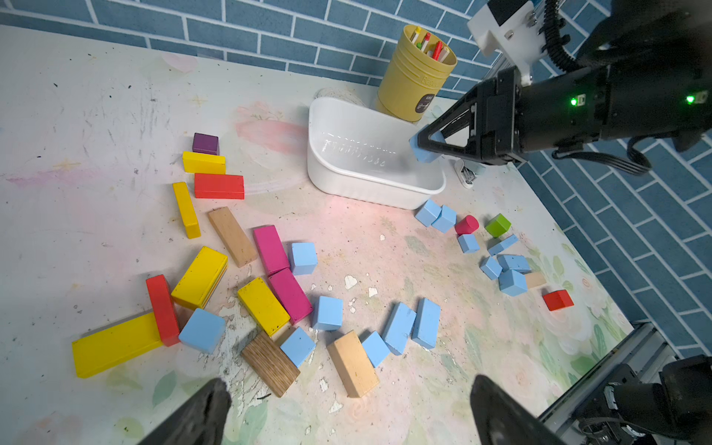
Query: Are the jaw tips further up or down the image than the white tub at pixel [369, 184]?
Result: down
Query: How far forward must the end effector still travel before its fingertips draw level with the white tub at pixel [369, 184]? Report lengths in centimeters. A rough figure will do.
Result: 31
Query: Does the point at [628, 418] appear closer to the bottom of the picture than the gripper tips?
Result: yes
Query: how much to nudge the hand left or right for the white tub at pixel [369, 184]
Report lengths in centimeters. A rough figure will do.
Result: 3 to the right
